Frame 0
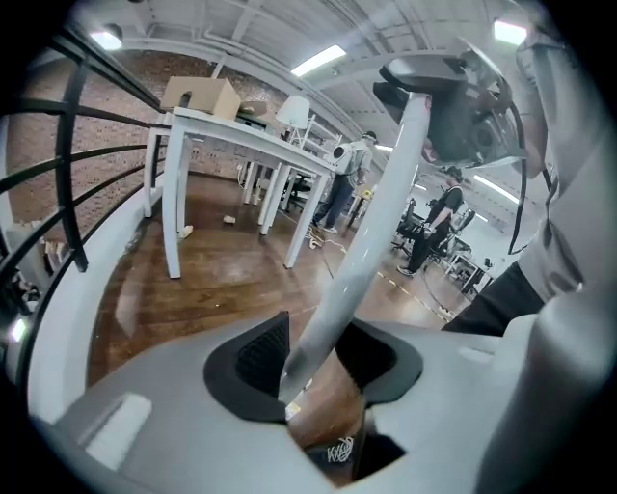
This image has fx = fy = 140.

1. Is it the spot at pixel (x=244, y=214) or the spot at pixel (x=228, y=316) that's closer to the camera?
The spot at pixel (x=228, y=316).
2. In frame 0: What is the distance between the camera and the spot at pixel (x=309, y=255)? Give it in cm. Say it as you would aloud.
One hundred thirty-nine centimetres.
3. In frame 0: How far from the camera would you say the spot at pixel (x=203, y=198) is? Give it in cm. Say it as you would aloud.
One hundred sixty-three centimetres.
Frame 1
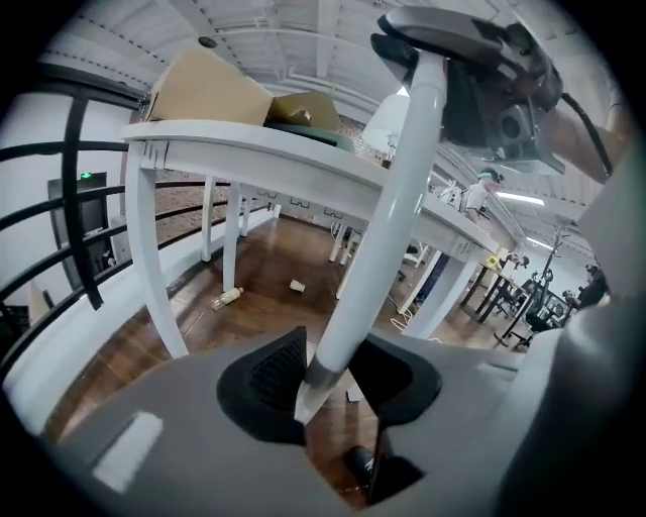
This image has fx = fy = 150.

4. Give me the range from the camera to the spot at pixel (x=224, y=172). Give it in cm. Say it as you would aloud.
Eighteen centimetres.
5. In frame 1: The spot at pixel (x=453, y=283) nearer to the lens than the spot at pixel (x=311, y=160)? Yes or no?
No.
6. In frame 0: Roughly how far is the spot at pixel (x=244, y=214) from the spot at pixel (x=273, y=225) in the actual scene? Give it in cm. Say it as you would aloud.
Thirty-eight centimetres.
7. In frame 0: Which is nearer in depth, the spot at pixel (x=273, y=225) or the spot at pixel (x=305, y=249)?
The spot at pixel (x=305, y=249).
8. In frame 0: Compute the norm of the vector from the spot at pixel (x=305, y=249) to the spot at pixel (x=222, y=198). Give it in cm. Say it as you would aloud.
One hundred forty-six centimetres.
